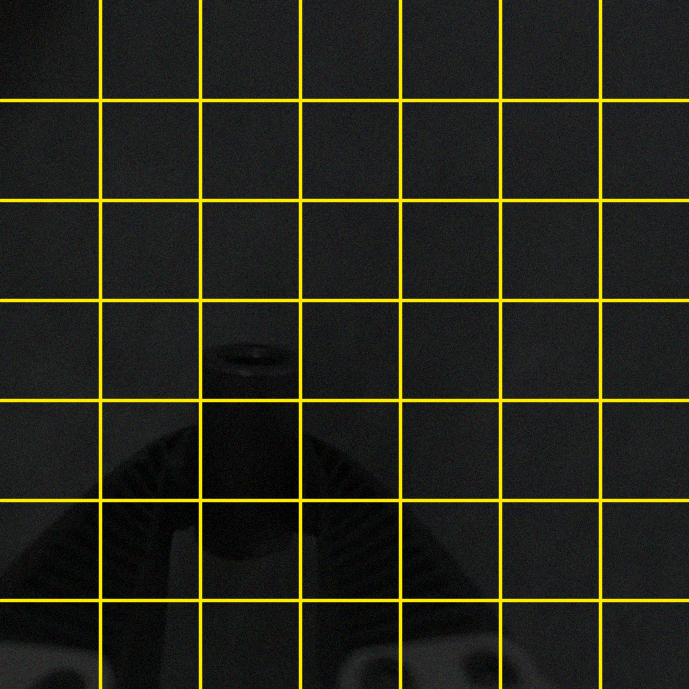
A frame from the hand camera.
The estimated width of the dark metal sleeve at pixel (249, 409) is 1.8 cm.
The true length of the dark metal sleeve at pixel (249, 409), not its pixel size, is 4.0 cm.
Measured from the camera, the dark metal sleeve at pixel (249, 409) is 11.0 cm away.
